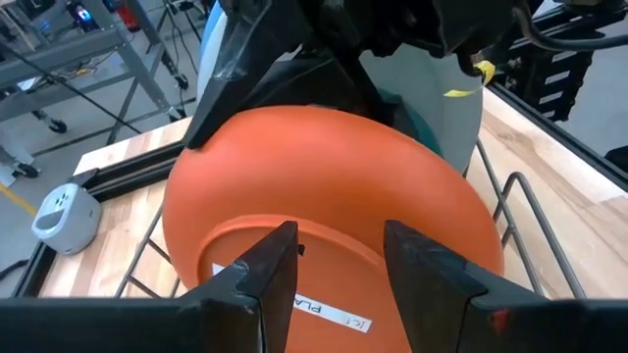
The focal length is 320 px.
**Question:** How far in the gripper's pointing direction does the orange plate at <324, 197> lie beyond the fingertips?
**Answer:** 2.0 centimeters

